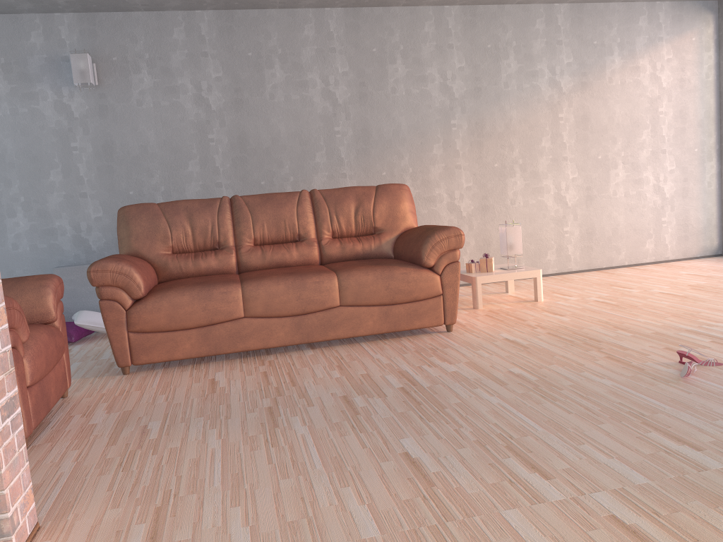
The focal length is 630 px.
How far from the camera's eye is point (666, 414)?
7.45 ft

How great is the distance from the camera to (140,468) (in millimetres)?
2183

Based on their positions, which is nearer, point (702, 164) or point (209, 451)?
point (209, 451)

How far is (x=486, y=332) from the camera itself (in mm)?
3796

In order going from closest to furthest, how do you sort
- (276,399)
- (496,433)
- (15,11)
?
1. (496,433)
2. (276,399)
3. (15,11)

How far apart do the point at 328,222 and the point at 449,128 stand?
71.9 inches

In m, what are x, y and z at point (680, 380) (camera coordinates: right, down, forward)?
(1.34, 0.46, 2.63)

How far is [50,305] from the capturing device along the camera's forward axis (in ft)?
9.72

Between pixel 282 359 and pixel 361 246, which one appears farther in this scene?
pixel 361 246

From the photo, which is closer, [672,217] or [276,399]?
[276,399]

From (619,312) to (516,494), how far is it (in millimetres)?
2620

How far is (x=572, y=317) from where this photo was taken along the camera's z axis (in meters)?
4.03

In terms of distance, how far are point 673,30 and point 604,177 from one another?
1.54 metres

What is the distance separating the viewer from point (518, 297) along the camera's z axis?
490 cm

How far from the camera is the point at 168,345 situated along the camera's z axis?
3510mm

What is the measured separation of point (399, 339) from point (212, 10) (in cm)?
314

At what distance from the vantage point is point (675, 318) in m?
3.75

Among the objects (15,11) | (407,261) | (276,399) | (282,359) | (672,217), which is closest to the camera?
(276,399)

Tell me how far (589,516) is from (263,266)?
9.52 ft

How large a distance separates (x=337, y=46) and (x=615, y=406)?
12.9ft

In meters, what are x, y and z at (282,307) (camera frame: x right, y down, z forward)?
(-0.46, 0.21, 3.61)

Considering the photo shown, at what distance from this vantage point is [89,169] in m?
4.95

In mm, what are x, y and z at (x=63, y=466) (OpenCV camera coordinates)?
(-1071, 705, 2253)
